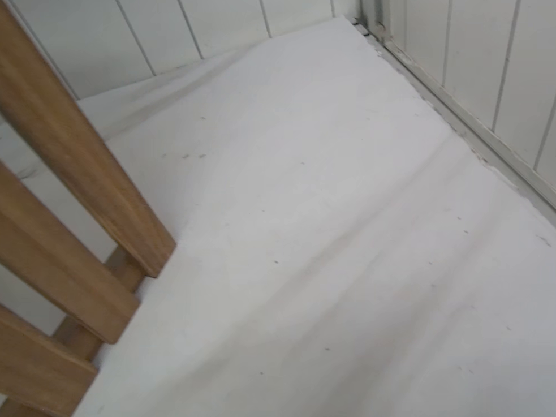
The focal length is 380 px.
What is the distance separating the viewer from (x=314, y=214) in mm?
241

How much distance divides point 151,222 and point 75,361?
74 mm

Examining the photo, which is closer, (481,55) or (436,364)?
(436,364)

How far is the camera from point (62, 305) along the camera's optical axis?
18.9cm

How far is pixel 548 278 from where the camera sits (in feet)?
0.548

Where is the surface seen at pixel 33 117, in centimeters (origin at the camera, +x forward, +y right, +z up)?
(17.3, -9.1, 3.1)

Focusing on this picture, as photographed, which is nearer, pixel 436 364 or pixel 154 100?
pixel 436 364

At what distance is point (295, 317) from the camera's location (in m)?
0.195

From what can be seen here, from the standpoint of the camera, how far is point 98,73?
1.459ft

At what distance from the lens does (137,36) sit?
43.3cm

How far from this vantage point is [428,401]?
148mm

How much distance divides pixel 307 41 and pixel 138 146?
7.44 inches

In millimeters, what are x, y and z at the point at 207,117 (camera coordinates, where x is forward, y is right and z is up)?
(345, -55, 69)

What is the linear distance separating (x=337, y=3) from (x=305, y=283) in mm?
359

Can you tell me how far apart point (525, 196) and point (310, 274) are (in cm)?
13.6

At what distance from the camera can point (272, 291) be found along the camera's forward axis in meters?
0.210

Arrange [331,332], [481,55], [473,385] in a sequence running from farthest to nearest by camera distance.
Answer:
[481,55], [331,332], [473,385]

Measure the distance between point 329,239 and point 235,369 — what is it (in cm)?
8.4

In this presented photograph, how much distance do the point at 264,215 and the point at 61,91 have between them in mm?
115

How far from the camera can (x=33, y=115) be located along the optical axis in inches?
6.82

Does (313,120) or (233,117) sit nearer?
(313,120)

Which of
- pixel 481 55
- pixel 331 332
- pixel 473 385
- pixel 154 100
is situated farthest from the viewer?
pixel 154 100

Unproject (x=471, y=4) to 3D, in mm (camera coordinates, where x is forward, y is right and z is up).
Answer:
(294, 156, 154)
